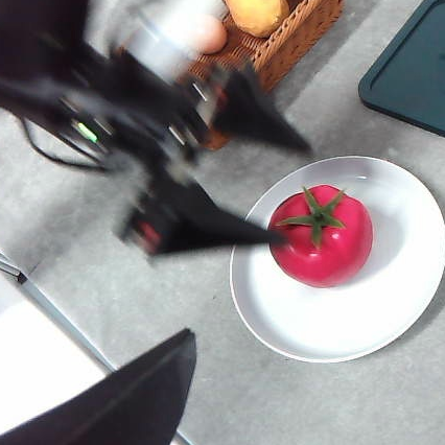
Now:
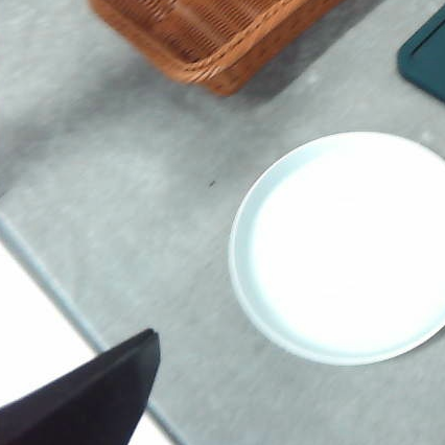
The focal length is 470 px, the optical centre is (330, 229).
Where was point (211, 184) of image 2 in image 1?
hidden
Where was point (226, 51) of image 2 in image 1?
hidden
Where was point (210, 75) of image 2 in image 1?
hidden
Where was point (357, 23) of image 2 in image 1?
[321, 67]
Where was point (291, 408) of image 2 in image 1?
[299, 412]
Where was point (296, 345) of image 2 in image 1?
[295, 353]
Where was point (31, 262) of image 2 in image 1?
[65, 320]
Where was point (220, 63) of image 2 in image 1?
hidden
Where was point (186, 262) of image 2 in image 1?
[195, 298]
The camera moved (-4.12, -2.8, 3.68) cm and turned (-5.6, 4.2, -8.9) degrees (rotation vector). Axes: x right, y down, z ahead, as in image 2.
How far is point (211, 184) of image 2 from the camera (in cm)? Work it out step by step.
In image 1: hidden, so can't triangulate
Estimated depth ~ 41.1 cm
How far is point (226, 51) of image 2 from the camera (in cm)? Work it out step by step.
In image 1: hidden, so can't triangulate
Estimated depth ~ 38.3 cm
